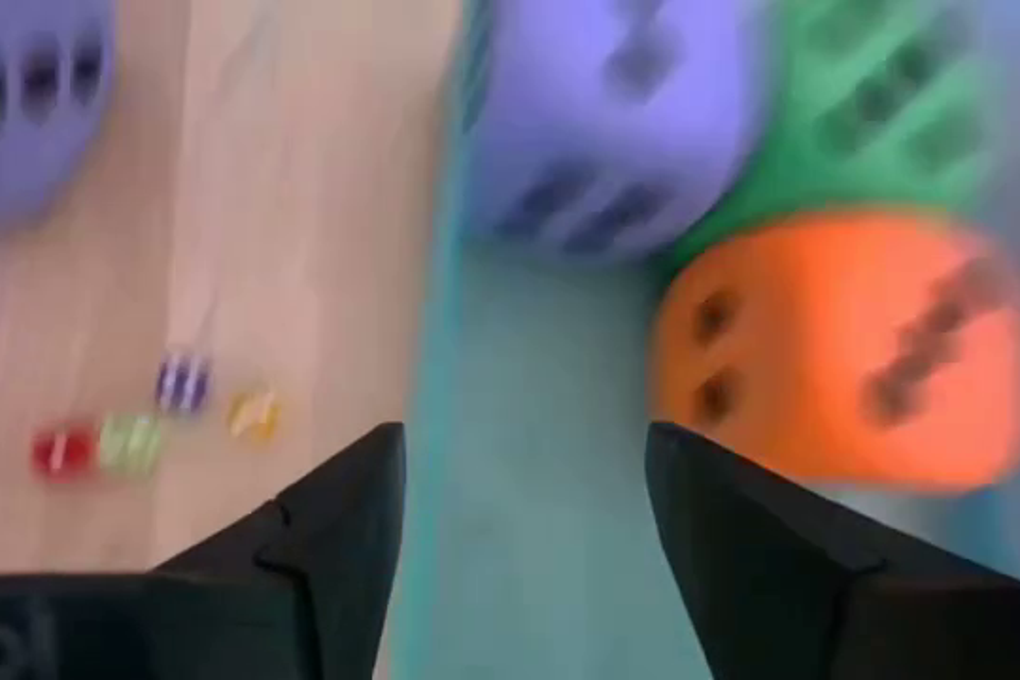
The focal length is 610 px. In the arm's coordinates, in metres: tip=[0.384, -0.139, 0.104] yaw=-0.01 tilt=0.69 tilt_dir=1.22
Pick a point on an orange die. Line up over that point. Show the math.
Orange die: pixel (847, 340)
Where the gripper would land: (417, 482)
Gap right in the picture: about 0.097 m
Gap up in the picture: about 0.033 m
Picture right, in the arm's axes = (cos(yaw), sin(yaw)) = (cos(-0.01), sin(-0.01)) = (1.000, -0.010)
Picture up, in the arm's axes = (-sin(yaw), cos(yaw)) = (0.010, 1.000)
Move = gap right * picture right + gap up * picture up = 0.097 * (1.000, -0.010) + 0.033 * (0.010, 1.000) = (0.097, 0.032) m
New position = tip + move = (0.384, -0.139) + (0.097, 0.032) = (0.481, -0.107) m
Distance to move = sqrt(0.097^2 + 0.032^2) = 0.102 m
Lined up already (within 0.02 m)? 0.102 >= 0.02, so no
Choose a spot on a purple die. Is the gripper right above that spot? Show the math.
Purple die: pixel (616, 87)
Where the gripper would land: (417, 482)
Gap right in the picture: about 0.031 m
Gap up in the picture: about 0.093 m
Picture right, in the arm's axes = (cos(yaw), sin(yaw)) = (cos(-0.01), sin(-0.01)) = (1.000, -0.010)
Picture up, in the arm's axes = (-sin(yaw), cos(yaw)) = (0.010, 1.000)
Move = gap right * picture right + gap up * picture up = 0.031 * (1.000, -0.010) + 0.093 * (0.010, 1.000) = (0.032, 0.093) m
New position = tip + move = (0.384, -0.139) + (0.032, 0.093) = (0.416, -0.046) m
Distance to move = sqrt(0.032^2 + 0.093^2) = 0.098 m
Lined up (within 0.02 m)? 0.098 >= 0.02, so no
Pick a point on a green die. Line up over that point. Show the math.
Green die: pixel (133, 433)
Where the gripper would land: (417, 482)
Gap right in the picture: about -0.086 m
Gap up in the picture: about 0.011 m
Picture right, in the arm's axes = (cos(yaw), sin(yaw)) = (cos(-0.01), sin(-0.01)) = (1.000, -0.010)
Picture up, in the arm's axes = (-sin(yaw), cos(yaw)) = (0.010, 1.000)
Move = gap right * picture right + gap up * picture up = -0.086 * (1.000, -0.010) + 0.011 * (0.010, 1.000) = (-0.086, 0.012) m
New position = tip + move = (0.384, -0.139) + (-0.086, 0.012) = (0.298, -0.127) m
Distance to move = sqrt((-0.086)^2 + 0.012^2) = 0.087 m
Lined up already (within 0.02 m)? 0.087 >= 0.02, so no
